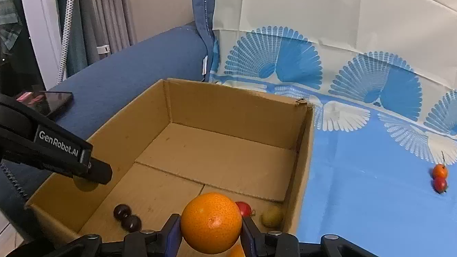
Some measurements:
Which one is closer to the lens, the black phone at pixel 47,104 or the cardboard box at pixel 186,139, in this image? The black phone
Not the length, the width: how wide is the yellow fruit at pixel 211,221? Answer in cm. 3.1 cm
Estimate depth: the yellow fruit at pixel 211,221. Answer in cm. 12.4 cm
